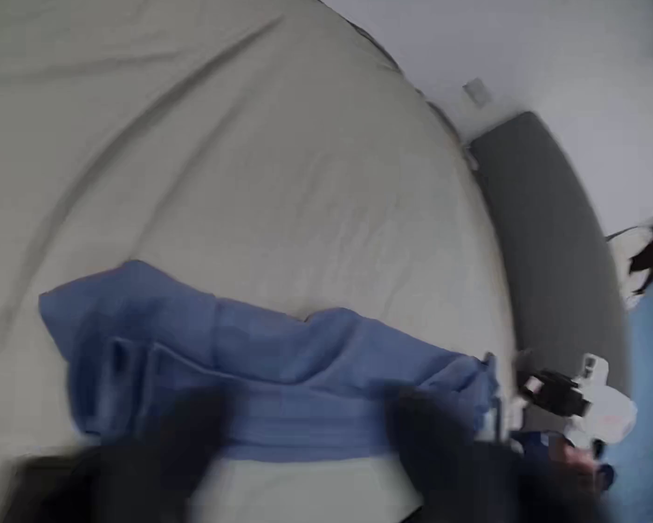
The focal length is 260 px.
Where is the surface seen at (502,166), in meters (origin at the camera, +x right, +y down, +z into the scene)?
(0.919, -0.495, 1.136)

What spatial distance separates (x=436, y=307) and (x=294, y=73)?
17.99 inches

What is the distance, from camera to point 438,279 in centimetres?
47.9

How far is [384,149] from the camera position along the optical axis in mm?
482

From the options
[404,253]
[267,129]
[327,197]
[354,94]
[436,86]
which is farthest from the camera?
[436,86]

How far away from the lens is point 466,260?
67.5 cm

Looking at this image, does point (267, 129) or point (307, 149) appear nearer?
point (267, 129)

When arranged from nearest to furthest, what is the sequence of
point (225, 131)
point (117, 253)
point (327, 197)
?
point (117, 253) → point (225, 131) → point (327, 197)

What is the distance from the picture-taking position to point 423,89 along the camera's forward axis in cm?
110.3

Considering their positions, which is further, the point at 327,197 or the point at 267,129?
the point at 327,197

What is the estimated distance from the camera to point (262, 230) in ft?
0.733

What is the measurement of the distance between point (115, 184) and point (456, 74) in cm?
143.9

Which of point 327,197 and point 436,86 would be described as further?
point 436,86

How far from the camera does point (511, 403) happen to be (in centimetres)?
74.8

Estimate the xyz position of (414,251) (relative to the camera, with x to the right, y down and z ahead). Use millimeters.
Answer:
(148, -17, 432)

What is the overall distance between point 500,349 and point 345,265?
2.628ft

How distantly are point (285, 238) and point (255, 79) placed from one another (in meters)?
0.222

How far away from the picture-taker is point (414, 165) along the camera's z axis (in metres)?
0.584

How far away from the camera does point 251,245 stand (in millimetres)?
211

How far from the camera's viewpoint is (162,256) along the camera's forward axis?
0.155 metres

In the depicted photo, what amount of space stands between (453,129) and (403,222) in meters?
1.244

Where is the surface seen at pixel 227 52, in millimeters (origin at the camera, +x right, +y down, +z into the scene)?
(-124, -275, 259)

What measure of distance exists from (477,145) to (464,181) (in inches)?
16.55
